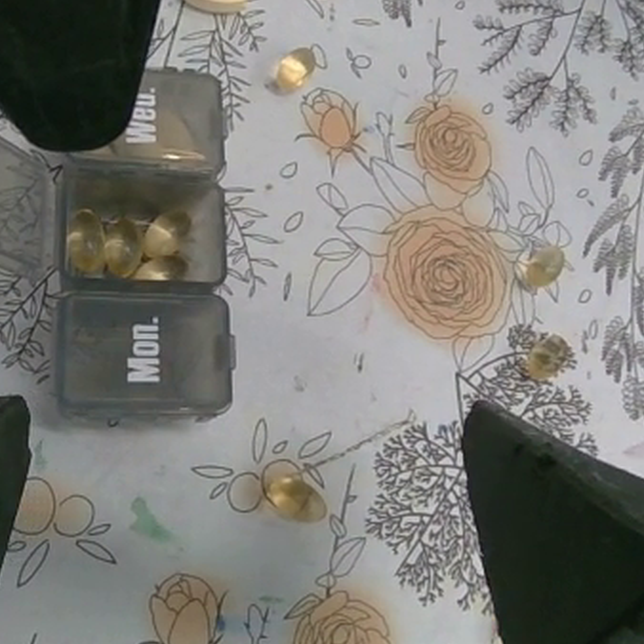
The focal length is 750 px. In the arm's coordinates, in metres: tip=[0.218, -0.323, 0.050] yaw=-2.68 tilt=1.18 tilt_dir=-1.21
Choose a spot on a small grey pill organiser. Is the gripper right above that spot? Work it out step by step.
Small grey pill organiser: at (143, 345)
Where the gripper would land: (205, 445)
Error right in the picture ≈ -0.018 m
Error up in the picture ≈ 0.017 m
Picture right, in the arm's axes = (cos(yaw), sin(yaw)) = (cos(-2.68), sin(-2.68)) = (-0.895, -0.445)
Picture up, in the arm's axes = (-sin(yaw), cos(yaw)) = (0.445, -0.895)
Move = error right · picture right + error up · picture up = -0.018 · (-0.895, -0.445) + 0.017 · (0.445, -0.895) = (0.024, -0.007) m
Goal = tip + move = (0.218, -0.323) + (0.024, -0.007) = (0.242, -0.330) m
Distance to move = √(0.024² + (-0.007)²) = 0.025 m
Lined up (within 0.02 m)? 0.025 ≥ 0.02, so no
